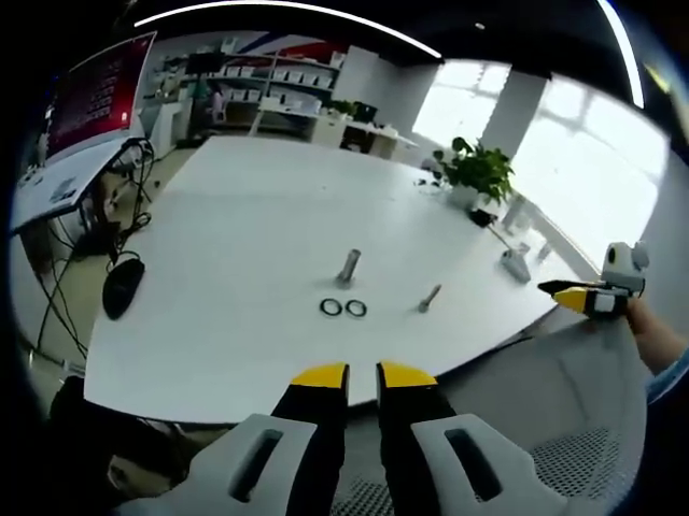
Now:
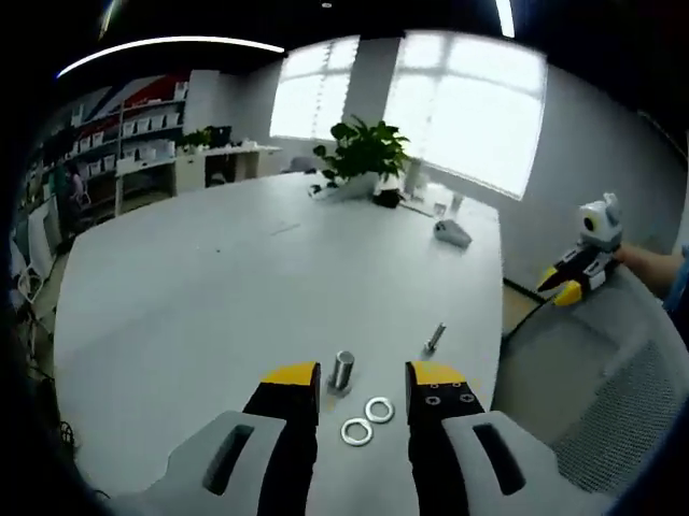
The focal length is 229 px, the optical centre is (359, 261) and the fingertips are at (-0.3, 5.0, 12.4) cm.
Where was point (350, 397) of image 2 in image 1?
[344, 292]
